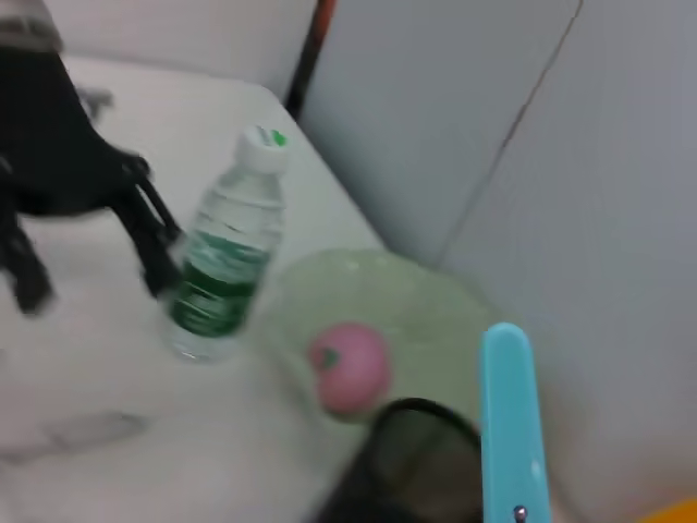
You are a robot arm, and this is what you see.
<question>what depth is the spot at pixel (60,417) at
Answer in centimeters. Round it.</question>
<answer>41 cm.</answer>
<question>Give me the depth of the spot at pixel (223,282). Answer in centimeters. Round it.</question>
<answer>44 cm.</answer>
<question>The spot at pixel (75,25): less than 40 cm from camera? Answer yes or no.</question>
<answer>No.</answer>
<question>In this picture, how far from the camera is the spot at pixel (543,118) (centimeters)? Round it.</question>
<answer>56 cm.</answer>
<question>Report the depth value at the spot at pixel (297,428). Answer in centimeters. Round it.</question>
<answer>47 cm.</answer>
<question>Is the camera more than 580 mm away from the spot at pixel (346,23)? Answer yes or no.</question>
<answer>Yes.</answer>
